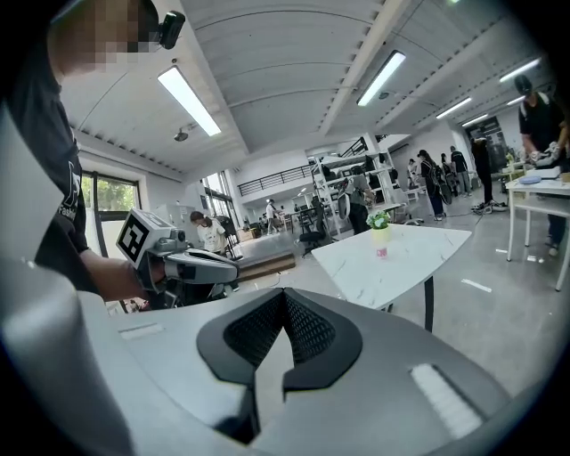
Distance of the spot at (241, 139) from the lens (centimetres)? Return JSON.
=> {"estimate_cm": 229.2}
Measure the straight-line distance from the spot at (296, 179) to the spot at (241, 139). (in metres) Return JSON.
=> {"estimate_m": 2.716}
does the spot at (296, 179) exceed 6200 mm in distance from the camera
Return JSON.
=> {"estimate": false}
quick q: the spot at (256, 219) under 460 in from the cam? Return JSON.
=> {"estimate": true}
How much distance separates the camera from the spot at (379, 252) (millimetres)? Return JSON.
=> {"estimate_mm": 509}
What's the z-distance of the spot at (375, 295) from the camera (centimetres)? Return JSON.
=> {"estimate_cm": 34.4}
